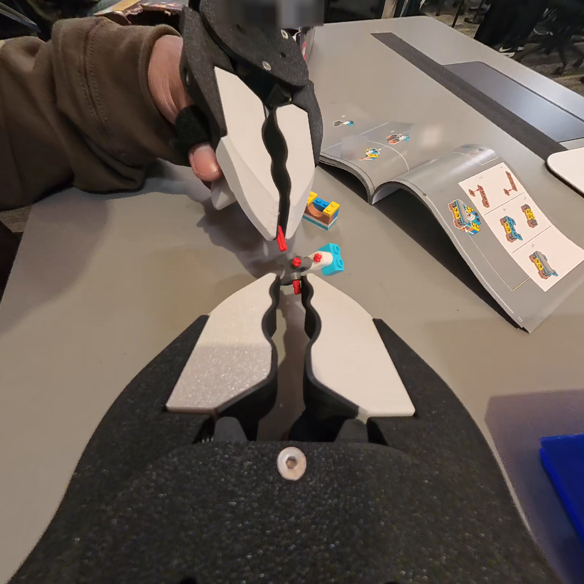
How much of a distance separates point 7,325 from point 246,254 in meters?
0.182

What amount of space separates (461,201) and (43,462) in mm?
343

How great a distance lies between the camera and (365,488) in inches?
1.85

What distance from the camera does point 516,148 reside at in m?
0.308

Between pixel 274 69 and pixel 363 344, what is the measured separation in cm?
17.2

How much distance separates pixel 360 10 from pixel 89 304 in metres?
2.395

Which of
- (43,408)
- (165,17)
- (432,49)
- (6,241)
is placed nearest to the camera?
(43,408)

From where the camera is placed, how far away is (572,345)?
17.9 centimetres

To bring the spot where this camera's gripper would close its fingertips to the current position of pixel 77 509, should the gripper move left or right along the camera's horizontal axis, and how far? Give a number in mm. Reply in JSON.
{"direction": "left", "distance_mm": 40}

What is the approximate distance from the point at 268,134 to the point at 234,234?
96 millimetres

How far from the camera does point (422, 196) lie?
20.3cm

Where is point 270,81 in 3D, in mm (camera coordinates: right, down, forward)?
(-14, -132, 153)

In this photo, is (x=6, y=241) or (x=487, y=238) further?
(x=6, y=241)

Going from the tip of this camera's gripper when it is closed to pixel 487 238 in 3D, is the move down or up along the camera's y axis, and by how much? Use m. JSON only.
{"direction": "up", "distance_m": 0.037}

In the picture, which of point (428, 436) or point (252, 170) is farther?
point (252, 170)

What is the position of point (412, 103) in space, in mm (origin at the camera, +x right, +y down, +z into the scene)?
(179, -280, 364)

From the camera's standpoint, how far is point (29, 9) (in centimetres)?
118.6

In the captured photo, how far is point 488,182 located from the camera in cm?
22.7

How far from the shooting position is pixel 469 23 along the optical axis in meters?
3.252

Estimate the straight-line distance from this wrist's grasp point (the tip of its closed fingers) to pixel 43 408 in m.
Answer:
0.174

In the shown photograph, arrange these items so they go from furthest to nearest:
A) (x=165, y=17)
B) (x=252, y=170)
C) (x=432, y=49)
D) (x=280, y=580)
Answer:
(x=432, y=49) > (x=165, y=17) > (x=252, y=170) > (x=280, y=580)

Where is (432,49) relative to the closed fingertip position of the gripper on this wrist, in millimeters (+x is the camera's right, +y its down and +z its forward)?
(273, -464, 332)

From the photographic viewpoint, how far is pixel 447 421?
0.204 ft

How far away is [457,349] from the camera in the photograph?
0.580 feet

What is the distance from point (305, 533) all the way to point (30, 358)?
0.222 metres

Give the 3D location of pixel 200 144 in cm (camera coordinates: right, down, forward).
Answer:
(-5.3, -8.5, 14.1)

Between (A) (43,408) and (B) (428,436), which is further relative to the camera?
(A) (43,408)
